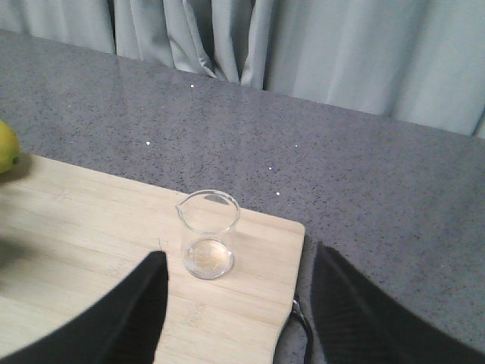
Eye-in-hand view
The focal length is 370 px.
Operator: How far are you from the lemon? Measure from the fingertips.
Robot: Close to 343 millimetres.
